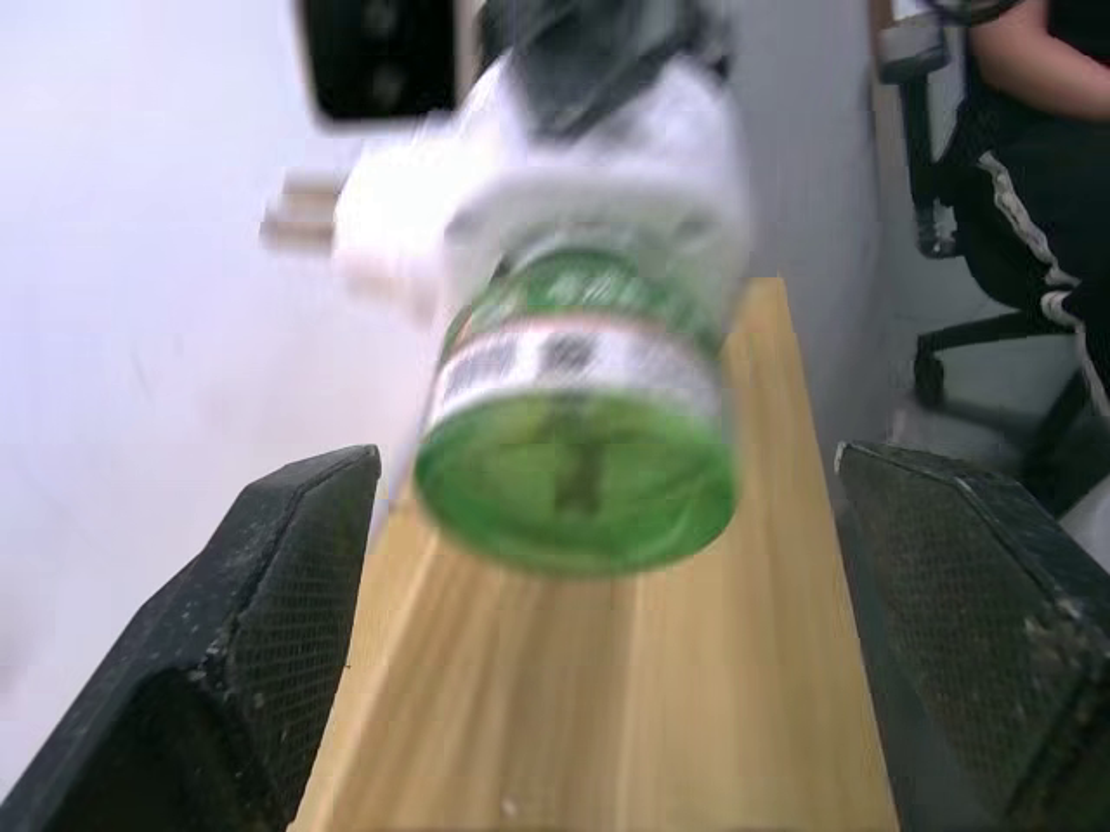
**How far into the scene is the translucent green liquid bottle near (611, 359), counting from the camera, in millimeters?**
Roughly 90 mm.

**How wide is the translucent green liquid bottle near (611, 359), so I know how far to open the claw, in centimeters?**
About 4.3 cm.

